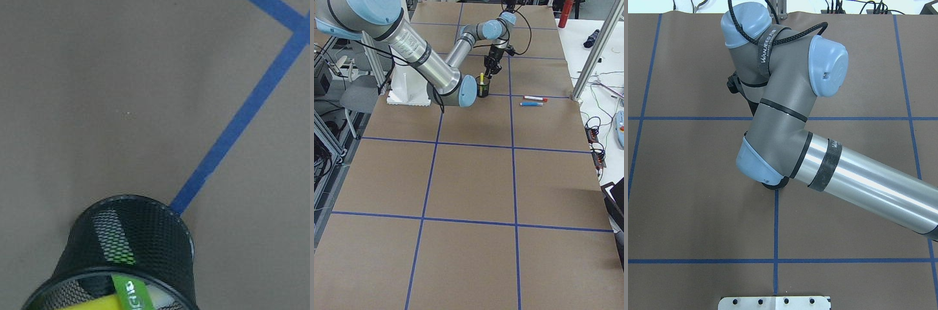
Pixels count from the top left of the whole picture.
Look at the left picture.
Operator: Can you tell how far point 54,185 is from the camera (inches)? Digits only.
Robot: 11.0
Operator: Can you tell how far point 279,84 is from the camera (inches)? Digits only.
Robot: 10.1
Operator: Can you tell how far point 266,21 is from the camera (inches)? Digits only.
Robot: 9.8
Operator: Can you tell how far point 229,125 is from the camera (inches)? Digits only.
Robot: 10.4
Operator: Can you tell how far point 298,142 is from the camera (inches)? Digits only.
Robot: 10.5
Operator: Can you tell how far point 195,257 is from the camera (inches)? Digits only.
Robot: 11.3
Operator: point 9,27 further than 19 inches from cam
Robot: no
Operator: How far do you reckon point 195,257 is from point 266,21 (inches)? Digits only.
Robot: 6.0
